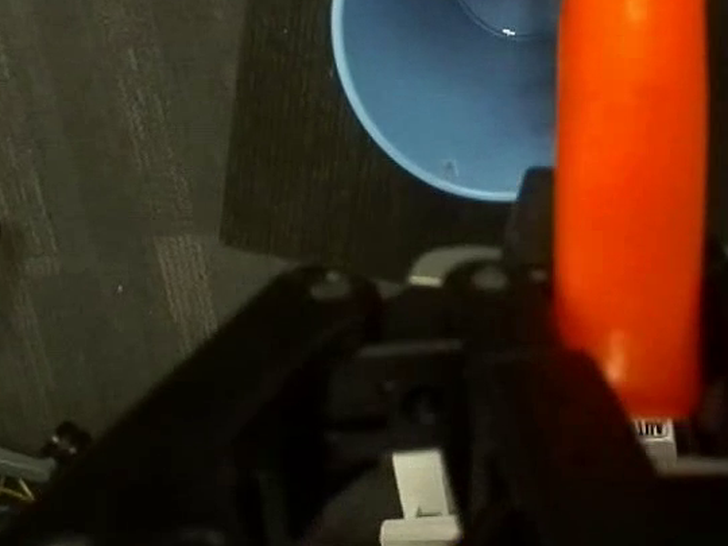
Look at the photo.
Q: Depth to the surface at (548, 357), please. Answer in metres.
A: 0.108 m
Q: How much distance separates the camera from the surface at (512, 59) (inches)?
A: 14.5 in
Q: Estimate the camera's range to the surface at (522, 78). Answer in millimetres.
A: 358 mm
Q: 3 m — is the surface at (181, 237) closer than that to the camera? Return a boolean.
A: true
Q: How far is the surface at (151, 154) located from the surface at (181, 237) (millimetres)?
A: 133 mm
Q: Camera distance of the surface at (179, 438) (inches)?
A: 4.1 in
